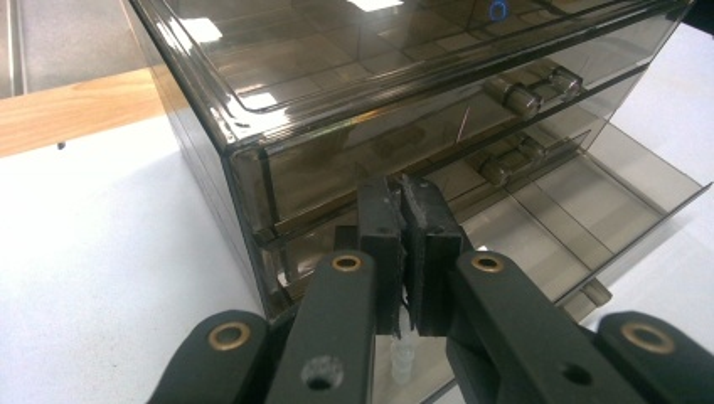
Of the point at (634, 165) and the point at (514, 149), the point at (514, 149) is higher.
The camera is 16.1 centimeters above the table.
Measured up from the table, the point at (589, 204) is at 0.0 centimeters.
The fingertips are 7.4 centimeters off the table.
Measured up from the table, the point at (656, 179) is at 1.8 centimeters.
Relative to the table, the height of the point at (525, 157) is 5.2 centimeters.
